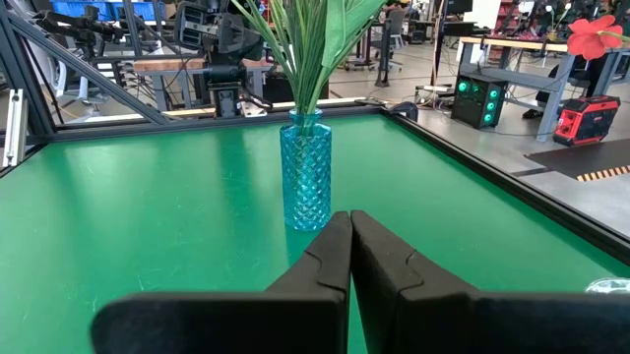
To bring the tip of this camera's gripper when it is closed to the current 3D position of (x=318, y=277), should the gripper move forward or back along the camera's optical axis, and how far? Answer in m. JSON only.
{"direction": "back", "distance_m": 0.046}

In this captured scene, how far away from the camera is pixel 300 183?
0.34m

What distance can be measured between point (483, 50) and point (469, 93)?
0.54 metres

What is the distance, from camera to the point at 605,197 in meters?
1.99

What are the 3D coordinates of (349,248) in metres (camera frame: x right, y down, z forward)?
(0.010, 0.019, 0.082)

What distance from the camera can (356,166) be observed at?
0.51 meters

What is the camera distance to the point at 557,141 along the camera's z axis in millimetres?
2811

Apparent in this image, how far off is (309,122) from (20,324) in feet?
0.97

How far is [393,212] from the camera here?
0.40 metres

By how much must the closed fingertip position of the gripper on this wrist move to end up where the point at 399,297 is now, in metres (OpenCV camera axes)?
(0.006, 0.005, -0.048)

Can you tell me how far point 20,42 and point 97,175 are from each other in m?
0.33

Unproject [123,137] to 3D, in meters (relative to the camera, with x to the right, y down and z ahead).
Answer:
(-0.382, -0.078, 0.639)

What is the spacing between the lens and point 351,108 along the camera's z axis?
0.78m

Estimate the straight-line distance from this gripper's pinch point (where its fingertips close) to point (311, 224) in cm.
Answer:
25.8

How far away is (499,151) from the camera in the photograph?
263.6 cm

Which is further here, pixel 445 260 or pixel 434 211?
pixel 434 211

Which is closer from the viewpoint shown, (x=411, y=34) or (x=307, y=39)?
(x=307, y=39)

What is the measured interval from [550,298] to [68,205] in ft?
1.65

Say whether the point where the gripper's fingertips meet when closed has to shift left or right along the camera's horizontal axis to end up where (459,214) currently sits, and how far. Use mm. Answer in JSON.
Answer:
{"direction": "right", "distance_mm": 171}

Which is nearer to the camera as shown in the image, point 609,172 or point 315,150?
point 315,150

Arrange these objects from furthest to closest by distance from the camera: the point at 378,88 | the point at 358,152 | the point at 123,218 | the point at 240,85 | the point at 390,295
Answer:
the point at 378,88 > the point at 240,85 > the point at 358,152 > the point at 123,218 > the point at 390,295

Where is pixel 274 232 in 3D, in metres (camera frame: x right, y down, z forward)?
(-0.043, 0.064, 0.358)

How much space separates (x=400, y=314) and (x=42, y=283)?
354mm

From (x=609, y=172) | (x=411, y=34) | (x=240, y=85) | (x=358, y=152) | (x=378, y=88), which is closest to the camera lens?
(x=358, y=152)

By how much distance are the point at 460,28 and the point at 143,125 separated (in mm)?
3712

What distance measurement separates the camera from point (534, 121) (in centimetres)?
331.6

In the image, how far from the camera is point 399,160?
0.54 metres
